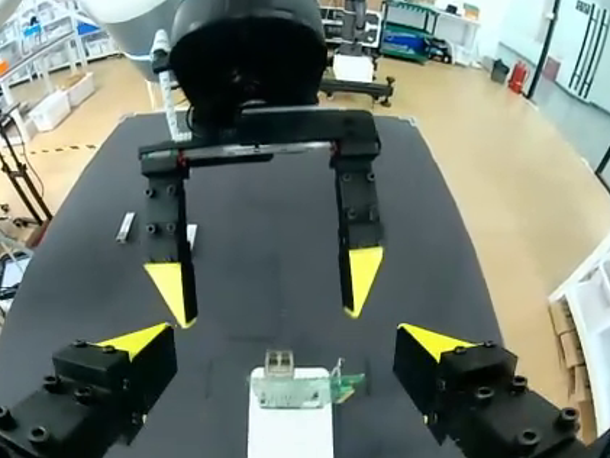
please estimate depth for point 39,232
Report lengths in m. 1.24 m
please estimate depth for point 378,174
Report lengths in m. 0.51 m
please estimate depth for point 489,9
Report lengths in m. 3.01 m
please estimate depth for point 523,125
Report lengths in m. 2.43 m
